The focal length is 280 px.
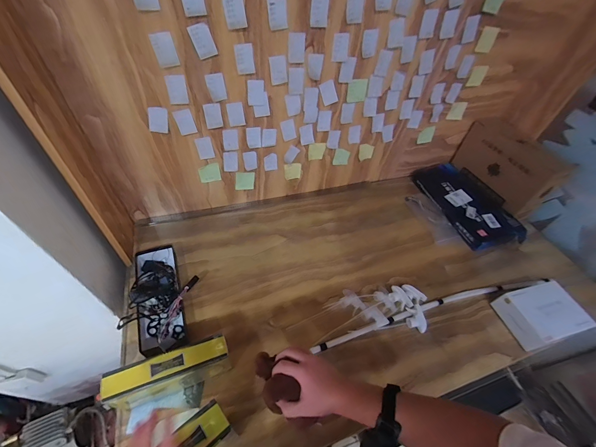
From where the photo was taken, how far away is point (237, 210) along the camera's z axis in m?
1.202

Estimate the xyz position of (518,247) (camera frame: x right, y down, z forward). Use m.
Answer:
(0.924, 0.099, 1.156)

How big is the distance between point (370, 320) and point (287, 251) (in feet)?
1.412

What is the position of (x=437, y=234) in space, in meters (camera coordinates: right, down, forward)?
(0.614, 0.049, 1.215)

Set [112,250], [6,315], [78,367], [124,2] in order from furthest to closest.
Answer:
[78,367], [112,250], [6,315], [124,2]

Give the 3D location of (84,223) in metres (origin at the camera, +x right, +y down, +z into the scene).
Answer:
(-0.613, -0.001, 0.793)

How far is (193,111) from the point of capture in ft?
2.797

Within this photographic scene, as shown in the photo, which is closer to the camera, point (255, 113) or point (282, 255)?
point (255, 113)

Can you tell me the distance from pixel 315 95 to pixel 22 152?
0.795 metres

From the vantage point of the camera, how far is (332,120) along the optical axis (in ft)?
3.412

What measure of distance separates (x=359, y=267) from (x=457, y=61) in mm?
850

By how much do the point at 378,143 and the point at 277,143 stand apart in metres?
0.461

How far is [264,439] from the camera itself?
714mm

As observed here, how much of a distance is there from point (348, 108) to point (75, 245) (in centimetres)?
95.3

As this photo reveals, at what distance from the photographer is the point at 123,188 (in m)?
0.970

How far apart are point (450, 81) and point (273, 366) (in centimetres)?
117.5

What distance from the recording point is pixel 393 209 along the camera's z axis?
1335mm

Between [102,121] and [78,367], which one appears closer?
[102,121]

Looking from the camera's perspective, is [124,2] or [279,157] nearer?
[124,2]

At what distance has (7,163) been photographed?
541mm

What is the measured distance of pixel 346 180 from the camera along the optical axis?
132.4 centimetres

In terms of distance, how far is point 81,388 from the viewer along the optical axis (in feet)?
3.996

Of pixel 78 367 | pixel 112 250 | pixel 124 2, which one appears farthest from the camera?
pixel 78 367
